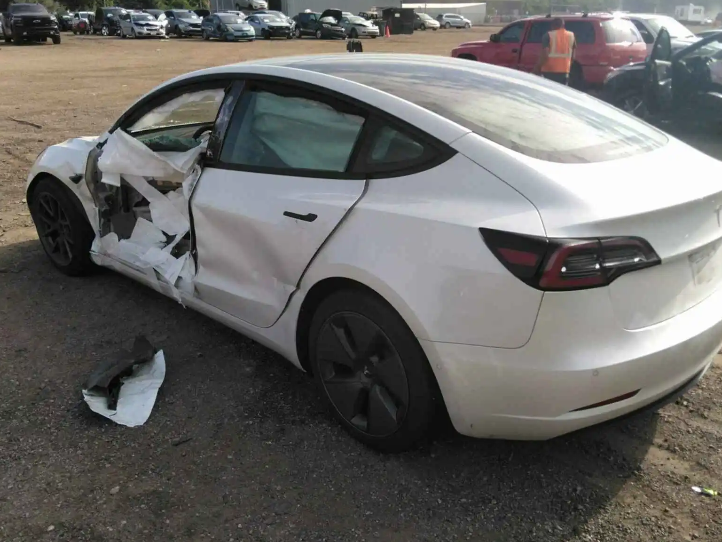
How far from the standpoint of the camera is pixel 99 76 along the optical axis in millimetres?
18785

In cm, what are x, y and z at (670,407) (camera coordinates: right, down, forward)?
(152, 67, 329)

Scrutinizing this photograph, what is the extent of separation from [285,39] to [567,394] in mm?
41410

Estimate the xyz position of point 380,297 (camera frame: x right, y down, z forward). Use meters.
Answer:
(0.08, 0.10, 2.72)

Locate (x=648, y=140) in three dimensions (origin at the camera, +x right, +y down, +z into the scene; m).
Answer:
(1.33, -0.60, 3.10)

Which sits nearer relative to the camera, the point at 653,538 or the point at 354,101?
the point at 653,538

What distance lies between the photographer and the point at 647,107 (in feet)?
33.3

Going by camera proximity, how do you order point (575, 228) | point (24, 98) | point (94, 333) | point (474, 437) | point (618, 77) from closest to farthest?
1. point (575, 228)
2. point (474, 437)
3. point (94, 333)
4. point (618, 77)
5. point (24, 98)

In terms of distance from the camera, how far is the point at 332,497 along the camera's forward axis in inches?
109

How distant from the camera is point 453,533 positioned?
2562 millimetres

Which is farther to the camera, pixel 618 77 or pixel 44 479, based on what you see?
pixel 618 77

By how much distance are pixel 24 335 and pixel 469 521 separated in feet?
9.77

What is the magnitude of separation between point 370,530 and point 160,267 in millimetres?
2161

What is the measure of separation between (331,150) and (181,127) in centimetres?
215

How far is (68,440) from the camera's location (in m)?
3.19

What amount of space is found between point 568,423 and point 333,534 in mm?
966

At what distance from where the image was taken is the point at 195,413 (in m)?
3.38

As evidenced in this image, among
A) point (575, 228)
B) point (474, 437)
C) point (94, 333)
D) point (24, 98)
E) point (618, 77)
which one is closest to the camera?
point (575, 228)

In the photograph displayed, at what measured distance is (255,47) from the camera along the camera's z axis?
1319 inches

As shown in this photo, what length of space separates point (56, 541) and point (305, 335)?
127 cm

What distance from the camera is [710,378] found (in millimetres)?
3535

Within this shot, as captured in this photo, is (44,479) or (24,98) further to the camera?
(24,98)

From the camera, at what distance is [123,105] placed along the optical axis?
13.3 m
